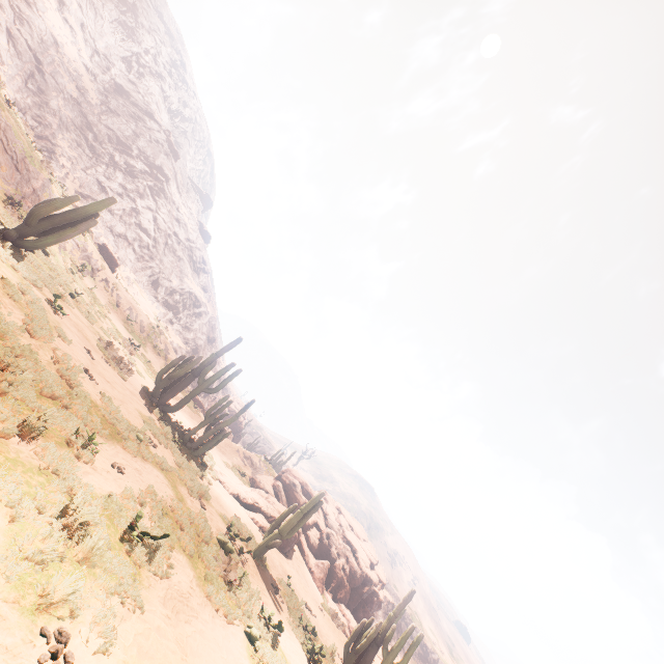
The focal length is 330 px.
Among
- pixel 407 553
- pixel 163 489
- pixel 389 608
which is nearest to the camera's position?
pixel 163 489

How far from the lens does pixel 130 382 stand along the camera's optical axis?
617 inches

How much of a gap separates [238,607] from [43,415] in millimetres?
6539

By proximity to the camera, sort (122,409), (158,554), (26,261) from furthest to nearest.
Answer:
1. (26,261)
2. (122,409)
3. (158,554)

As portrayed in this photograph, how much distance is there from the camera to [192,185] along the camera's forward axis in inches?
2579

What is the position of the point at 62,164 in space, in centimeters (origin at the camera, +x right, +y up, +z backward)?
(-2651, 1650, -3269)

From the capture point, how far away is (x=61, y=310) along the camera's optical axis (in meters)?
12.0

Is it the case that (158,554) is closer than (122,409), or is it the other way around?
(158,554)

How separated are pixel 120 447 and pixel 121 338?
16.4m

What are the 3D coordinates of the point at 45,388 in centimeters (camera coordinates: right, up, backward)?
(-621, -122, -719)

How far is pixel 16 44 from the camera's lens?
31.0 metres

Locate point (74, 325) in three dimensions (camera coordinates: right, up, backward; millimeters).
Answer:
(-10308, 270, -13273)

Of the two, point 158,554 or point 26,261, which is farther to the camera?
point 26,261

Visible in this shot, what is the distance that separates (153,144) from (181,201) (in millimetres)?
8871

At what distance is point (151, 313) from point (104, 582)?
126 feet

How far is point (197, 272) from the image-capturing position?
5612 centimetres

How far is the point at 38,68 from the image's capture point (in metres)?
33.1

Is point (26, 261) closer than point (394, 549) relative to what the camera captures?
Yes

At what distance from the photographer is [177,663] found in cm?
493

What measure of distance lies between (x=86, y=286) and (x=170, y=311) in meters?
23.1

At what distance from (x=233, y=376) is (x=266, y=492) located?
35.7 feet

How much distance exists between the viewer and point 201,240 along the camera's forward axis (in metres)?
60.2

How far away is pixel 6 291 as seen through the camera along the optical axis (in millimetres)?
8289
